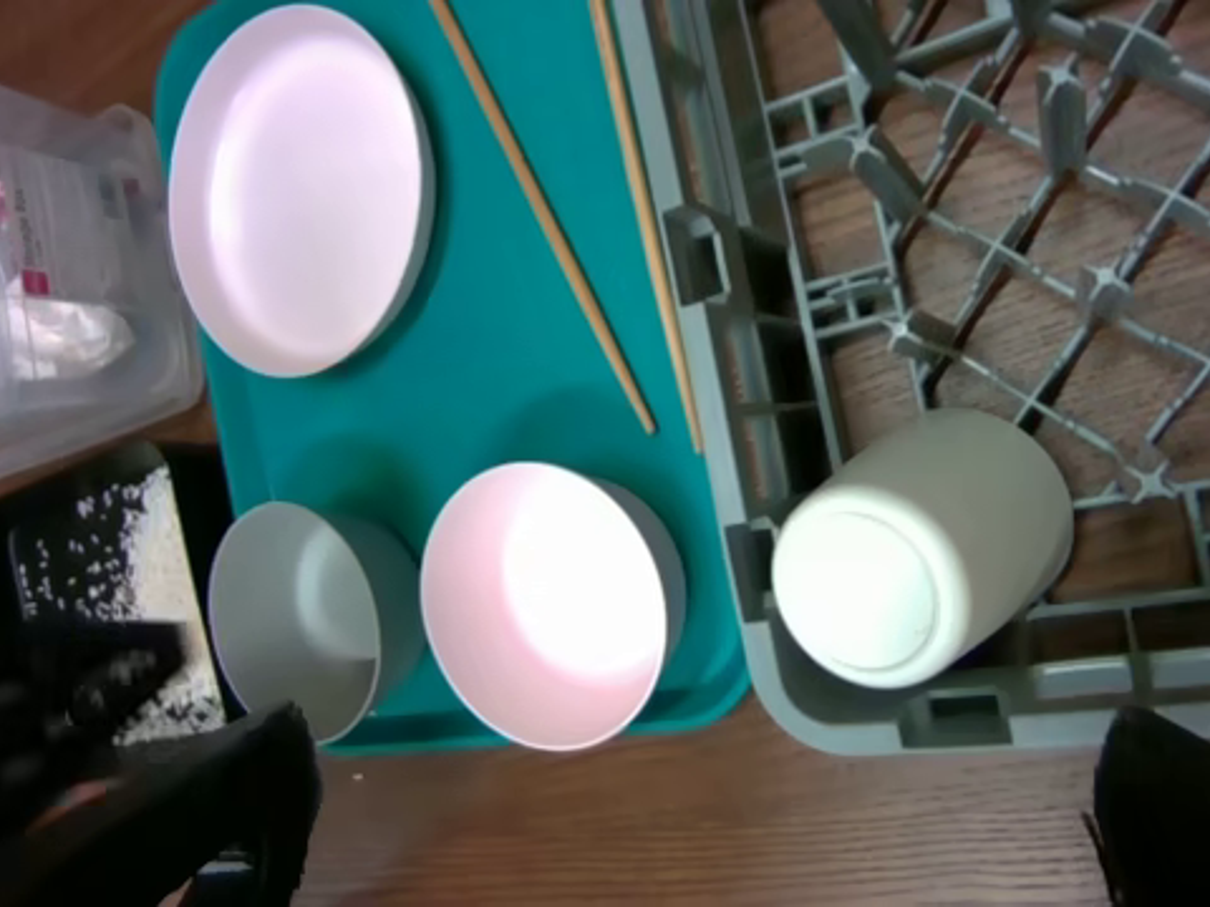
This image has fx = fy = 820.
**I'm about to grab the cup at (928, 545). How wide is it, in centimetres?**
about 6cm

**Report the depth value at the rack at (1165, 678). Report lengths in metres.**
about 0.22m

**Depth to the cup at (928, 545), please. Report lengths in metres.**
about 0.20m

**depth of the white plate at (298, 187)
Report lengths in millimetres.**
about 434mm

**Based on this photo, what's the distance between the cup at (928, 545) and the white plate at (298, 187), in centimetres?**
about 39cm

